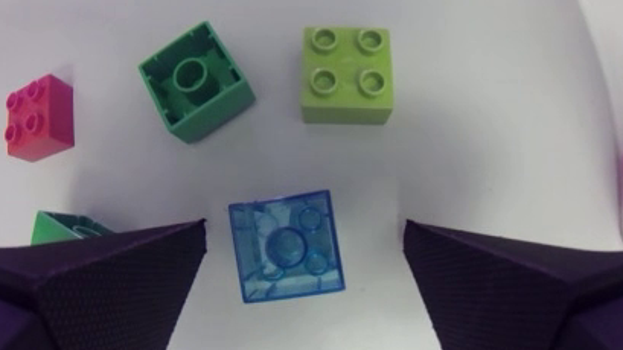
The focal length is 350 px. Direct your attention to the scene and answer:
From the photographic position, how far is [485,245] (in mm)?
68

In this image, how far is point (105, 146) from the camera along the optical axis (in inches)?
5.24

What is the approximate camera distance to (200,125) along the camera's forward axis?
119 mm

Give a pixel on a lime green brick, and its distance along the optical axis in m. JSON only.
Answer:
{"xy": [349, 73], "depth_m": 0.114}

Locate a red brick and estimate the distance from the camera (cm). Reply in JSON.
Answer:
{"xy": [41, 117], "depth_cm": 11.6}

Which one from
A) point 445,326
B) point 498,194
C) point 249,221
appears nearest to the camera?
point 445,326

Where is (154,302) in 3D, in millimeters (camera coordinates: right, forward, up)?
(-39, 77, -33)

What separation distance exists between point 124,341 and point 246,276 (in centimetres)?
4.7

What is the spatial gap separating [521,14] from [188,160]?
17.1 centimetres

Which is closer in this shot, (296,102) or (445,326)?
(445,326)

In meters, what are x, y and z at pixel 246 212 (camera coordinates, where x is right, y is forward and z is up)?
(-0.020, 0.106, -0.012)

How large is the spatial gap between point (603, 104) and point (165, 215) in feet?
0.70

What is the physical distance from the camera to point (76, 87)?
138mm

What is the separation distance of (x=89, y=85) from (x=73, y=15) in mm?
52

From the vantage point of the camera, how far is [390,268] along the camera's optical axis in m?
0.12

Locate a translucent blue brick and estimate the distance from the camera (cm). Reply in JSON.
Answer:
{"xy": [288, 245], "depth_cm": 10.5}

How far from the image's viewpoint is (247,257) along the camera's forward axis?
0.10 m

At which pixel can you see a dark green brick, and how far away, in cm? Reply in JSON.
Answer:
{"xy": [194, 79], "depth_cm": 12.2}

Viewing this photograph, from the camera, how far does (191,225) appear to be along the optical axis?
100 millimetres

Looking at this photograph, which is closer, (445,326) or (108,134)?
(445,326)

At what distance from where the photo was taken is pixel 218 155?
0.13 meters
